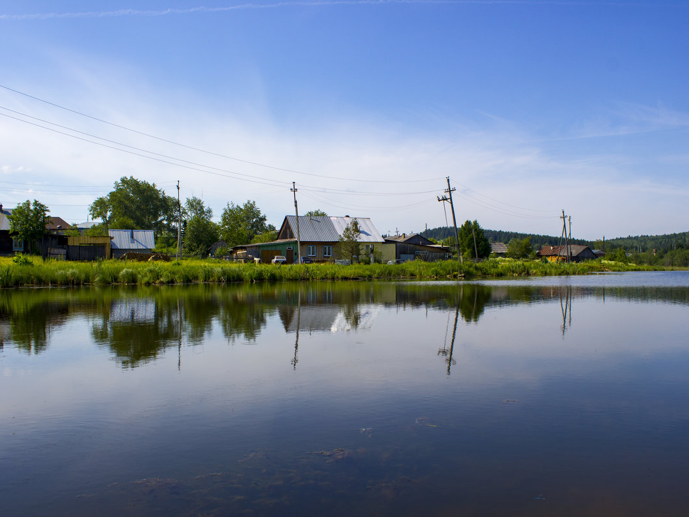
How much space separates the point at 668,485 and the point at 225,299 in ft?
60.4

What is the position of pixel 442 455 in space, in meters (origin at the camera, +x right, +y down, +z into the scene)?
(0.98, 1.97, 4.69)

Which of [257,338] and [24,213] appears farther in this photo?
[24,213]

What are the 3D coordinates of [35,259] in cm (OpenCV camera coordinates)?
(-2331, 9, 3555)

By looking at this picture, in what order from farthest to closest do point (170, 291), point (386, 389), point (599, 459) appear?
point (170, 291) → point (386, 389) → point (599, 459)

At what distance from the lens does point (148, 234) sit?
60.5 metres

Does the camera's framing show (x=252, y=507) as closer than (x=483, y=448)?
Yes

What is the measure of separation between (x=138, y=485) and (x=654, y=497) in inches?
176

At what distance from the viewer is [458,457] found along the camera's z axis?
15.3 feet

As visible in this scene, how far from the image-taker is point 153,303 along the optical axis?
18953 millimetres

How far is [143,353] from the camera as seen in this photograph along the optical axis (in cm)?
951

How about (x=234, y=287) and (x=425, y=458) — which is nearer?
(x=425, y=458)

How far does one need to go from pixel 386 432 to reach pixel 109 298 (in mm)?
19038

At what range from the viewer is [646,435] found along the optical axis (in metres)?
5.22

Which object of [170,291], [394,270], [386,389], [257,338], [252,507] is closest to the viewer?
[252,507]

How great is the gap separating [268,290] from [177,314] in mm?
11246

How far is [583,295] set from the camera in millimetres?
23568

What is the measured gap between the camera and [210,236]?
76.9 metres

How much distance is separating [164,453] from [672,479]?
486 centimetres

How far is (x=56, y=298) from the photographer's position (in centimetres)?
2081

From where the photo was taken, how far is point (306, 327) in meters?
12.8

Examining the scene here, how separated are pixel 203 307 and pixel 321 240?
121ft

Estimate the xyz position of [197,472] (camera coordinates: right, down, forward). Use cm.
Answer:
(-138, 201, 444)
